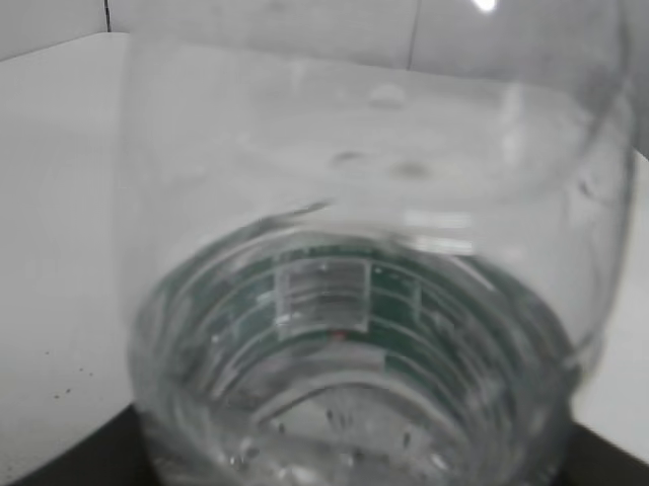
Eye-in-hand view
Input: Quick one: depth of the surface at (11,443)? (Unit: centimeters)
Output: It's roughly 13.8 cm from the lens.
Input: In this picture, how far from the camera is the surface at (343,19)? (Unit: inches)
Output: 23.4 in from the camera.
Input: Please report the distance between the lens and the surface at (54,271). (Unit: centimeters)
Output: Roughly 20.8 cm from the viewpoint.
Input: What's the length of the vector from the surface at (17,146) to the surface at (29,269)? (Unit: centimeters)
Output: My estimate is 14.2 cm.
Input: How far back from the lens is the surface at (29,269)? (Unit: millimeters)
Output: I'd estimate 207 mm.
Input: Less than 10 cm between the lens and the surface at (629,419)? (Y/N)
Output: N
